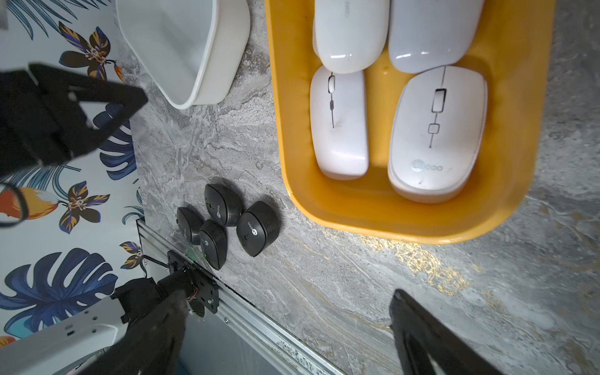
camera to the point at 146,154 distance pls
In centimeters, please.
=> about 51.9 centimeters
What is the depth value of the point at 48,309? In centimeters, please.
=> about 52.3 centimeters
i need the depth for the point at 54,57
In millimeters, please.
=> about 465 millimeters
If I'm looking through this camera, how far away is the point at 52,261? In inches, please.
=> about 20.2 inches
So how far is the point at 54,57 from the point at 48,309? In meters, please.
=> about 0.564 meters
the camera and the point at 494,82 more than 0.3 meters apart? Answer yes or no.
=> no
